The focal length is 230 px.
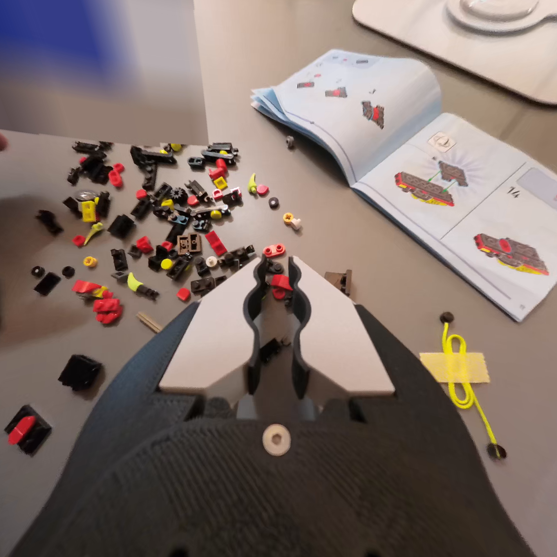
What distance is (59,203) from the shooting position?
0.202 meters

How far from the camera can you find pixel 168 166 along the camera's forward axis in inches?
8.03

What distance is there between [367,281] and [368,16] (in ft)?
0.911

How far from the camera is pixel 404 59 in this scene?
18.6 centimetres

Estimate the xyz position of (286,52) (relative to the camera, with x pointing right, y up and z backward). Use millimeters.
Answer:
(8, 229, -236)

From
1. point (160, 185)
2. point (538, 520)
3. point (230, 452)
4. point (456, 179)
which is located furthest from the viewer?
point (160, 185)

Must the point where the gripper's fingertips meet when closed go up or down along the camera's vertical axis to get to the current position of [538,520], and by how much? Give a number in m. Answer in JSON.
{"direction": "down", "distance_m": 0.129}

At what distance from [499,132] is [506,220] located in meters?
0.080

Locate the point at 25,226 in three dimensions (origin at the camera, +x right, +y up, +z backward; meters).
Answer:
(-0.214, 0.044, -0.198)

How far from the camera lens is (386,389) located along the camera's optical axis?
2.51 inches

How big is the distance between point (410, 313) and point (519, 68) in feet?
0.768

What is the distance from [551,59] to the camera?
193 mm

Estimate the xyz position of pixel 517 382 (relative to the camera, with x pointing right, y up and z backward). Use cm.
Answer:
(13.2, -5.7, -12.9)

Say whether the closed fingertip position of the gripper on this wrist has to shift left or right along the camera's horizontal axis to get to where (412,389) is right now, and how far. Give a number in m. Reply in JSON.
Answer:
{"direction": "right", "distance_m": 0.037}

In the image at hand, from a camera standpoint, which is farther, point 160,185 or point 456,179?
point 160,185

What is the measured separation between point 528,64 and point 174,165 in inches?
12.16

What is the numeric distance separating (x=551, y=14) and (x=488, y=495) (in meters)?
0.370

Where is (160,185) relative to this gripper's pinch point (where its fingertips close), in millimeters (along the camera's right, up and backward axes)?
(-100, 64, -46)

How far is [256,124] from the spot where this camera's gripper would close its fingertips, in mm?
138

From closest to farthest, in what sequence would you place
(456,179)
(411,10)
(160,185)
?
(456,179)
(160,185)
(411,10)

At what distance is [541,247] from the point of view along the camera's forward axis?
14.9 centimetres

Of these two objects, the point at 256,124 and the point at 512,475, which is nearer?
the point at 512,475

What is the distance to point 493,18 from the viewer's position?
0.679 ft

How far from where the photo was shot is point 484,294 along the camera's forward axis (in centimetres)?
14.4

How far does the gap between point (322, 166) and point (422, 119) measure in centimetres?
8.6

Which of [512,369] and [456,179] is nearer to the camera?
[512,369]

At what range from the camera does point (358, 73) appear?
194mm
